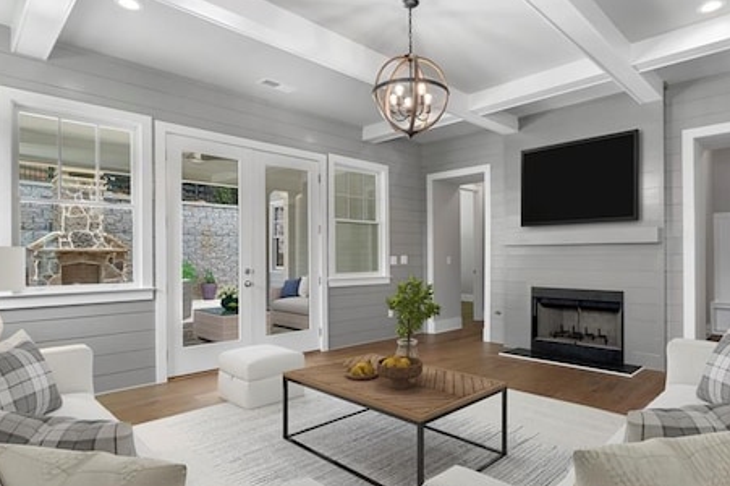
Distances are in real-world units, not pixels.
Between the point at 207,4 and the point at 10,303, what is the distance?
8.68ft

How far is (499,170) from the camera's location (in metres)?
6.17

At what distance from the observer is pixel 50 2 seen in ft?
10.1

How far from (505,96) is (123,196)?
372 centimetres

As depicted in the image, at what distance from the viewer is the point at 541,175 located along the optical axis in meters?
5.46

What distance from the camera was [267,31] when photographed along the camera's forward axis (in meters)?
3.30

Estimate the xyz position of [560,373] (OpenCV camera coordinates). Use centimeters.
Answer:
(194, 129, 445)

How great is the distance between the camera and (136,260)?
14.3 feet

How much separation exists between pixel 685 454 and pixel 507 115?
503 centimetres

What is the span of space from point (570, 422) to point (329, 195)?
3.76 meters

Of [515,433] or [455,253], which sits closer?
[515,433]

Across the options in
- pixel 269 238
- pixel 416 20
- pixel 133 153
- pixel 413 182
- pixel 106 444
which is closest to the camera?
pixel 106 444

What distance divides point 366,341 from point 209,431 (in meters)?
3.25

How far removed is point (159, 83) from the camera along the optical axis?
177 inches

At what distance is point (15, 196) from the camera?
12.3 feet

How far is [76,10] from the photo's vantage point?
3.45 meters

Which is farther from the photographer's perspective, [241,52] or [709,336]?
[709,336]

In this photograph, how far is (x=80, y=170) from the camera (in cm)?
412

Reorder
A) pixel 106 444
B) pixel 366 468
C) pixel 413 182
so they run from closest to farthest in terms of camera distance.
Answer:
1. pixel 106 444
2. pixel 366 468
3. pixel 413 182

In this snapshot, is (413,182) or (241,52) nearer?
(241,52)

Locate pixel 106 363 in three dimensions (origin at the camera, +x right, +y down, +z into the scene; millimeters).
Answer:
(-2175, 1028, 4084)

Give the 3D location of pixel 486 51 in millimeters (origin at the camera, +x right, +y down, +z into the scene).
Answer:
(1039, -1615, 3955)

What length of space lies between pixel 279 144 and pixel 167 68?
4.34ft
